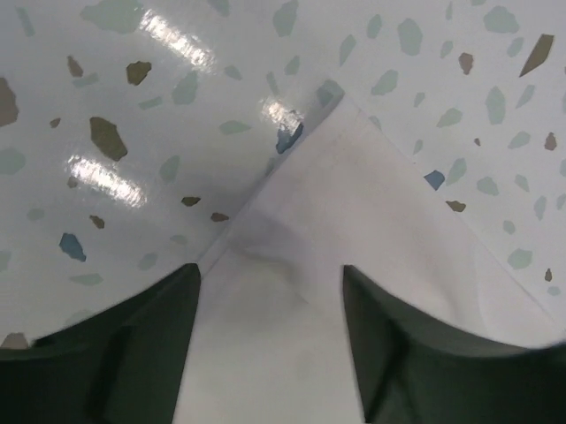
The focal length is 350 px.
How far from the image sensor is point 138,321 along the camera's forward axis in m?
0.086

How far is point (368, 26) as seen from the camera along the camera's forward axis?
168mm

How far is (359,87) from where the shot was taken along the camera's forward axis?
17.5 centimetres

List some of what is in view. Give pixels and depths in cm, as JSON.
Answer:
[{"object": "white cloth", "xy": [354, 203], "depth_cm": 19.1}]

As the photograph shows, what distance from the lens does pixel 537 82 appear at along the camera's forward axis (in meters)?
0.195

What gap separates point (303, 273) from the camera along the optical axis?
0.642 ft

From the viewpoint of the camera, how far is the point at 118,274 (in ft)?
0.571

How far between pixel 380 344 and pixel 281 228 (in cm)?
10.3

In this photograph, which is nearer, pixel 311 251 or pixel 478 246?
pixel 311 251

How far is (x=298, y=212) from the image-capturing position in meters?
0.185

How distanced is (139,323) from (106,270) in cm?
10.2

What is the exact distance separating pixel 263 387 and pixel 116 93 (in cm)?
18.1

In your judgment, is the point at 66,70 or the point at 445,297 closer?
the point at 66,70

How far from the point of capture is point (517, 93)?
19.4cm

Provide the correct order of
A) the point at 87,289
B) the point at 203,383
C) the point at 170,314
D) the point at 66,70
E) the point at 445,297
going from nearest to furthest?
the point at 170,314 → the point at 66,70 → the point at 87,289 → the point at 203,383 → the point at 445,297

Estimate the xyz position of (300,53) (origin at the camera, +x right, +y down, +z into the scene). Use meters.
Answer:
(0.006, -0.078, 0.165)

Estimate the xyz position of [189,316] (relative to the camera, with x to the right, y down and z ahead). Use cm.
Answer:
(-3.8, 3.9, 13.1)

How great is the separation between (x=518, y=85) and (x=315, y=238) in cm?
14.5
